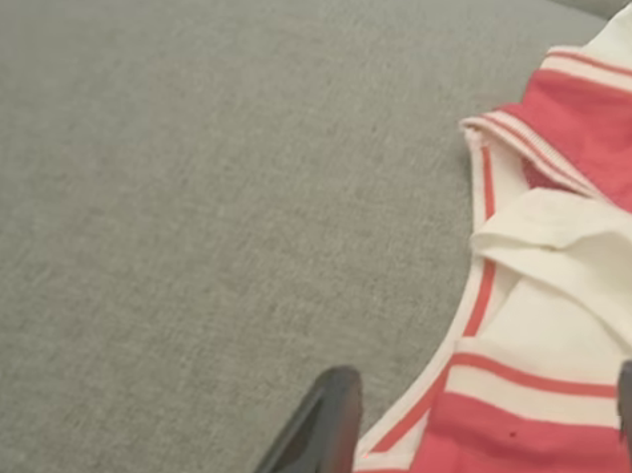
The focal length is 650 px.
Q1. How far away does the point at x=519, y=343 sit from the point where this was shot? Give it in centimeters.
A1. 16.2 centimeters.

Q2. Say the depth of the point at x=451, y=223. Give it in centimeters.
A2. 20.8 centimeters.

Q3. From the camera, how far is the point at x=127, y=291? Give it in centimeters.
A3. 18.2 centimeters.

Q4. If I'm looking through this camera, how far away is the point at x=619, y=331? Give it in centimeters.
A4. 16.4 centimeters.

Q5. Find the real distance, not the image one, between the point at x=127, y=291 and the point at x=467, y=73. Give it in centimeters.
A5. 17.3 centimeters.

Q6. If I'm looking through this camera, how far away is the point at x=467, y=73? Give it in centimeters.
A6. 28.4 centimeters.

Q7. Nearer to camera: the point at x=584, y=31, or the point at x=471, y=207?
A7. The point at x=471, y=207.

